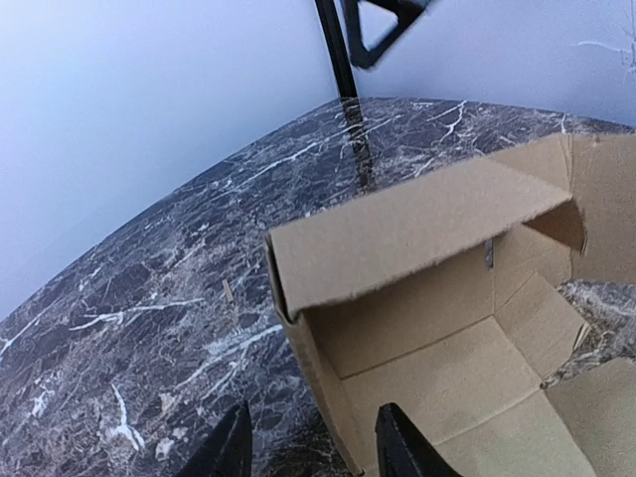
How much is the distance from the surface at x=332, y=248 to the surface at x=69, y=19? 53.8 centimetres.
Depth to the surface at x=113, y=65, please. 41.5 centimetres.
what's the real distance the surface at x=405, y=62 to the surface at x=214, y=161 42.8 centimetres.
